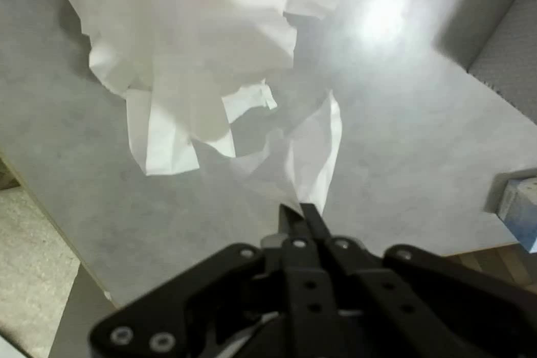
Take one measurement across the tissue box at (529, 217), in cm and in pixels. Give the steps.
Actual size ≈ 10.2 cm
Edges: (529, 178), (529, 251)
Apparent size = 251 - 178 = 73 px
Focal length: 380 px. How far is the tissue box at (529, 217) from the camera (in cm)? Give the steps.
Distance from the camera = focal length · actual size / apparent size = 380 · 10.2 / 73 = 53.1 cm
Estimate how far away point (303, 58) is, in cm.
42.2
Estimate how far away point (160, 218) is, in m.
0.582
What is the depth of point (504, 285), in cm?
10.6
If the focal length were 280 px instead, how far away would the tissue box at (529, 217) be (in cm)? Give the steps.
Distance from the camera = focal length · actual size / apparent size = 280 · 10.2 / 73 = 39.1 cm
